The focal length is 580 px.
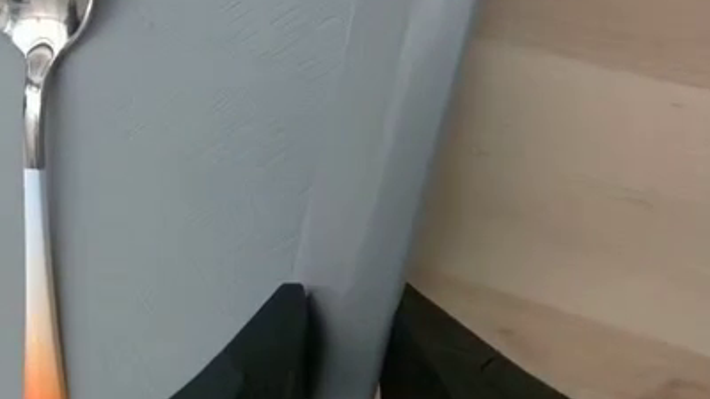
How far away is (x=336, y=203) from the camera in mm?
116

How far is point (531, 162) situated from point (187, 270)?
7.5 centimetres

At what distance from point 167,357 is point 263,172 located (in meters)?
0.048

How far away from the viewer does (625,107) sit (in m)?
0.113

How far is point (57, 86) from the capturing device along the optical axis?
0.120 metres

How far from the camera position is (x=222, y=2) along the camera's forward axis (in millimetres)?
115

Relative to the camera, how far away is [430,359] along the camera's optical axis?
75 millimetres

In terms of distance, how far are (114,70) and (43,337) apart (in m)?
0.064

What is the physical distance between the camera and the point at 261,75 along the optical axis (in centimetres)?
11.7

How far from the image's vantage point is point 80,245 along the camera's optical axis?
0.408 ft

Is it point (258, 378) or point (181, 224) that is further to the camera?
point (181, 224)

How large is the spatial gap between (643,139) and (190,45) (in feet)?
0.291

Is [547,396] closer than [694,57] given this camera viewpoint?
Yes

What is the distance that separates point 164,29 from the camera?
116 millimetres

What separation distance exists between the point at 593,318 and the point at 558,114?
4.0cm

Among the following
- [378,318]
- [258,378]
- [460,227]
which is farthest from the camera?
[460,227]

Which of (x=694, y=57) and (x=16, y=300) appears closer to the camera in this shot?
(x=694, y=57)

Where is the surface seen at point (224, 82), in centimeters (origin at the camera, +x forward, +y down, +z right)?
(11.8, -2.4, -2.7)

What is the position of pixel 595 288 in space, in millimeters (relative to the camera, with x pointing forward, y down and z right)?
(118, 17, 46)

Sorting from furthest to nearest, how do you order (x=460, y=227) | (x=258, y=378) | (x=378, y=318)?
(x=460, y=227) → (x=378, y=318) → (x=258, y=378)

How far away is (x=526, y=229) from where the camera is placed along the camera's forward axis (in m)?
0.119

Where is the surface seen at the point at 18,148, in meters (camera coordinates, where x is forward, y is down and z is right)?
(0.123, -0.012, -0.077)

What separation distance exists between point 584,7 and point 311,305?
0.074m
